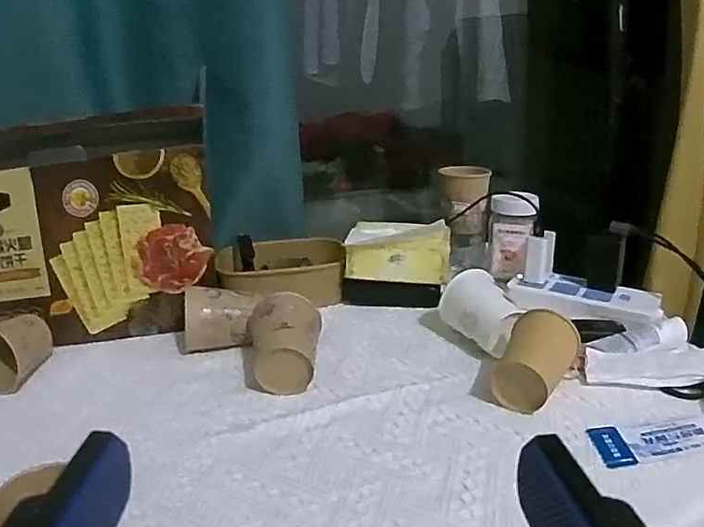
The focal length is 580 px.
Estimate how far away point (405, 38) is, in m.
1.16
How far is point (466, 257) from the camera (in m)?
0.77
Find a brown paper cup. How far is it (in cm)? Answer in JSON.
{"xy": [542, 348], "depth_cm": 46.7}
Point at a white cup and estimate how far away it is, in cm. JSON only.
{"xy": [475, 306], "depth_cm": 57.1}
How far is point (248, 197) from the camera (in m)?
0.74
